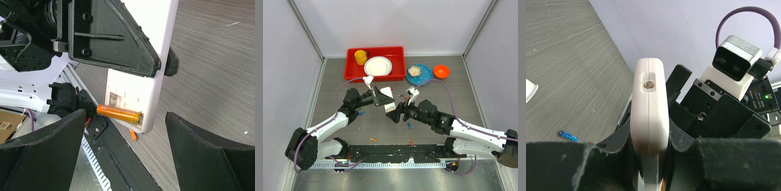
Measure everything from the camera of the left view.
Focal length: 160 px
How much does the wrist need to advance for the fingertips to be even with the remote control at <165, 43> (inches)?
0.6 in
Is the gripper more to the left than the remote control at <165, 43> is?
Yes
